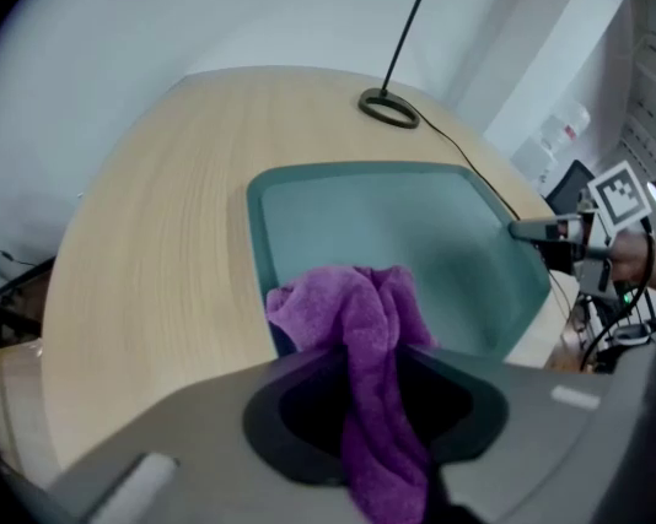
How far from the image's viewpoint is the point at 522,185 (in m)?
0.315

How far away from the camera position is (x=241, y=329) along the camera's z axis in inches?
4.70

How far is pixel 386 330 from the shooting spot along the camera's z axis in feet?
0.320

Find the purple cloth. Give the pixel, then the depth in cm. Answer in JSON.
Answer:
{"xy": [349, 317], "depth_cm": 10.2}

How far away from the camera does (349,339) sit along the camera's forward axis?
0.098 meters

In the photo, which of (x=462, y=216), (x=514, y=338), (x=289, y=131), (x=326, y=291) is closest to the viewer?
(x=326, y=291)

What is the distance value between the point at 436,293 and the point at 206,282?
0.189 metres

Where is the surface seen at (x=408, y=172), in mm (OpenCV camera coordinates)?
(109, -126, 224)

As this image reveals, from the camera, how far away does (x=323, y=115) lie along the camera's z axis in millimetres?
272

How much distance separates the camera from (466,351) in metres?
0.129

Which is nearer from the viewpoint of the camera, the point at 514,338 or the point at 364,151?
the point at 514,338

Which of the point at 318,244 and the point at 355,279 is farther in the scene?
the point at 318,244

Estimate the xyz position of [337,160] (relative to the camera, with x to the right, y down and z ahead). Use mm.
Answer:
(9, -129, 214)

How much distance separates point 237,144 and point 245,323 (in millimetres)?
218

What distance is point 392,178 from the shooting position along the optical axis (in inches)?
8.30

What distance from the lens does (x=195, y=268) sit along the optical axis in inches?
5.22

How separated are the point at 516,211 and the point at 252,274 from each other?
1.482 ft

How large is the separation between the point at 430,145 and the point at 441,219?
21.5 cm
